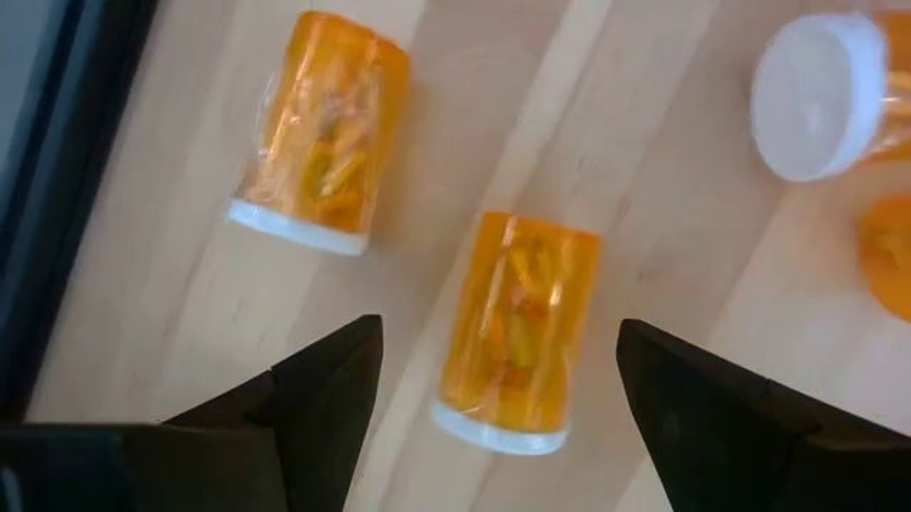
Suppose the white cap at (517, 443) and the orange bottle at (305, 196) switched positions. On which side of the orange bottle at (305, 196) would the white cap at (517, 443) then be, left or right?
Left.

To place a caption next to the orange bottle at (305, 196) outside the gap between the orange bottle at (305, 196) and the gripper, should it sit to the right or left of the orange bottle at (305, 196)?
Left.

